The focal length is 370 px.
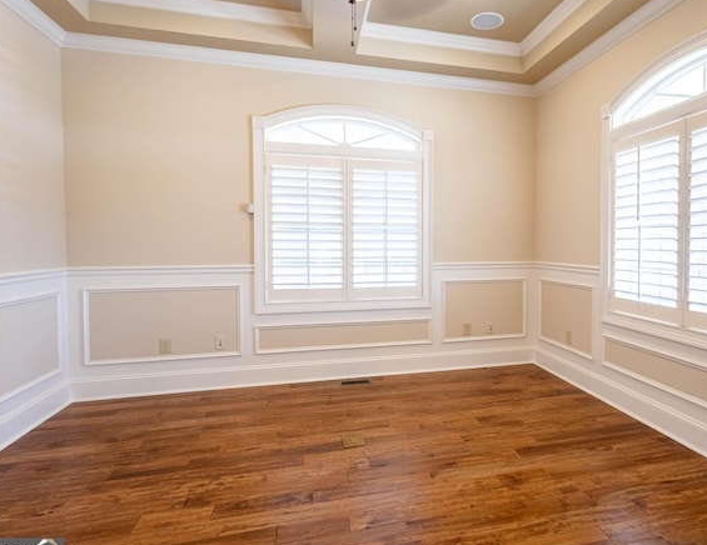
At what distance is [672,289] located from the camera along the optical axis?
2.35 metres

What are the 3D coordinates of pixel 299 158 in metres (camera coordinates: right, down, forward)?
(-0.48, -1.05, 3.32)

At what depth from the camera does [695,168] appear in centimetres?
215

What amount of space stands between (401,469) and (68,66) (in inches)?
150

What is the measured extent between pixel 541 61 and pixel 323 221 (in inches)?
95.5

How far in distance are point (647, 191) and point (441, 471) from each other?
2.36 metres

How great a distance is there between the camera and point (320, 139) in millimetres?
3368

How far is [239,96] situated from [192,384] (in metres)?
2.54

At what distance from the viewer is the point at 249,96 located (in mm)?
3218

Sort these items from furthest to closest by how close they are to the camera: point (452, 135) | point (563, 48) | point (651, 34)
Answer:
point (452, 135) → point (563, 48) → point (651, 34)

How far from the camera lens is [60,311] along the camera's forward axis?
9.77 ft

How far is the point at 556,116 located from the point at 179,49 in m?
3.43

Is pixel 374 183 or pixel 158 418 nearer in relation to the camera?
pixel 158 418

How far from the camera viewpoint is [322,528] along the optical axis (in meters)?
1.69

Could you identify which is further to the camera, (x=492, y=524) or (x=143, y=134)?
(x=143, y=134)

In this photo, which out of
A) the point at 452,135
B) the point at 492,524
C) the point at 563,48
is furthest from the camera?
the point at 452,135

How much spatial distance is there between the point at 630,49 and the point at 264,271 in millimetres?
3370

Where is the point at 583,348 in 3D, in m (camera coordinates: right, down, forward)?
(2.03, 0.66, 3.16)

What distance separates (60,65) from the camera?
2928 millimetres

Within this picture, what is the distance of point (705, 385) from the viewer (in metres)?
2.17

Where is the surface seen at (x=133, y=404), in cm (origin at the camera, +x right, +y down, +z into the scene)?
(-174, 104, 303)

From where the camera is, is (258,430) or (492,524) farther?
(258,430)

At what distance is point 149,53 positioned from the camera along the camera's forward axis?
3.02 meters
